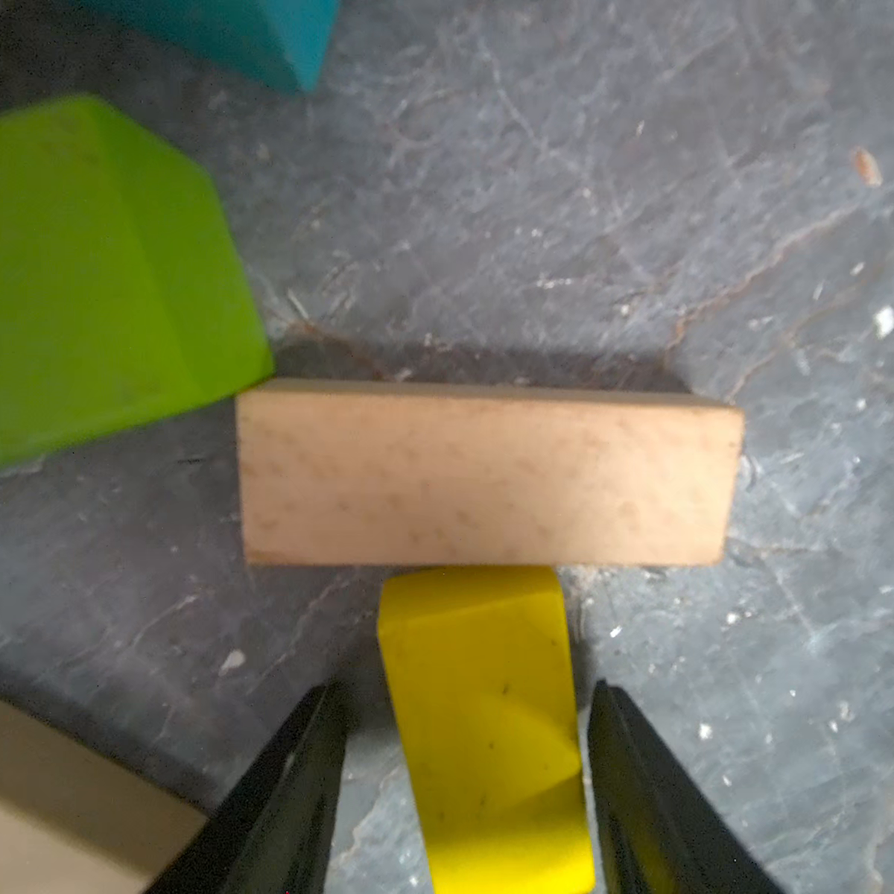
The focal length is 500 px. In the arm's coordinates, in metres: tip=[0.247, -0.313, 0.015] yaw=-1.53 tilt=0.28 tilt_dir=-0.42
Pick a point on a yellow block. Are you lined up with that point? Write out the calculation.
Yellow block: at (483, 735)
Spot straight below the gripper: (462, 716)
Error right in the picture ≈ 0.001 m
Error up in the picture ≈ 0.009 m (measured parallel to the ground, though from here the point appears below the landing spot)
Picture right, in the arm's axes = (cos(yaw), sin(yaw)) = (cos(-1.53), sin(-1.53)) = (0.041, -0.999)
Picture up, in the arm's axes = (-sin(yaw), cos(yaw)) = (0.999, 0.041)
Move = error right × picture right + error up × picture up = 0.001 × (0.041, -0.999) + 0.009 × (0.999, 0.041) = (0.009, -0.001) m
New position = tip + move = (0.247, -0.313) + (0.009, -0.001) = (0.256, -0.314) m
Length of the move = √(0.009² + (-0.001)²) = 0.009 m
Lined up (within 0.02 m)? 0.009 < 0.02, so yes
